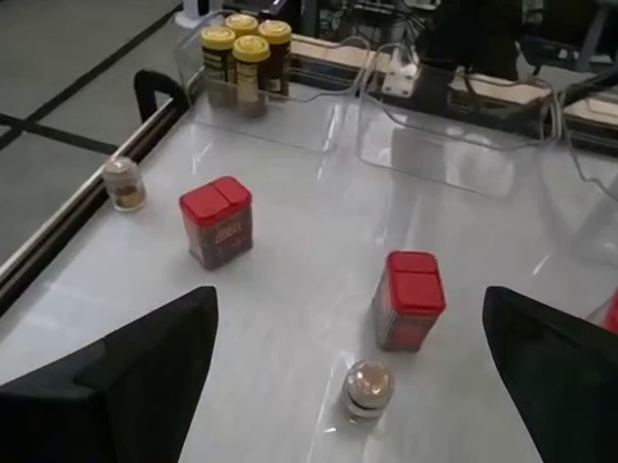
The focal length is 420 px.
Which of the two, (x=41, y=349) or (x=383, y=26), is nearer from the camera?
(x=41, y=349)

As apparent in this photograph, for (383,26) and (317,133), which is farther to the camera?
(383,26)

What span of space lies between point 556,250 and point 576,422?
51.6 cm

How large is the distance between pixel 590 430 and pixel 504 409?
0.366m

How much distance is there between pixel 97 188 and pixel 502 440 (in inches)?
20.48

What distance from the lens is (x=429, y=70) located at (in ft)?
2.173

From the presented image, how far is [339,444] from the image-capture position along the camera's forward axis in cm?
35.5

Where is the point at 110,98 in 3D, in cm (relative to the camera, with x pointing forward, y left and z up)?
(217.7, 103.2, 69.2)

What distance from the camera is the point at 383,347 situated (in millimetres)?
410

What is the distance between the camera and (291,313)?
0.435m

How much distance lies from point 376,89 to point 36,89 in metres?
2.191

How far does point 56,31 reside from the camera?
2619 mm

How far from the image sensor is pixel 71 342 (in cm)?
39.9

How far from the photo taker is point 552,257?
50.7 cm

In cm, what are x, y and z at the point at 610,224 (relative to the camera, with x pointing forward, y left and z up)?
(55.2, -40.9, 1.0)

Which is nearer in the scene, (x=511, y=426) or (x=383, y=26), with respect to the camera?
(x=511, y=426)

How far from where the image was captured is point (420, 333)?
0.386m

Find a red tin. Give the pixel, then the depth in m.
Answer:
(413, 299), 0.360 m

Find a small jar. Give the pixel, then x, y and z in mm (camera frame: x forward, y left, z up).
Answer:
(368, 389), at (332, -48, -126)
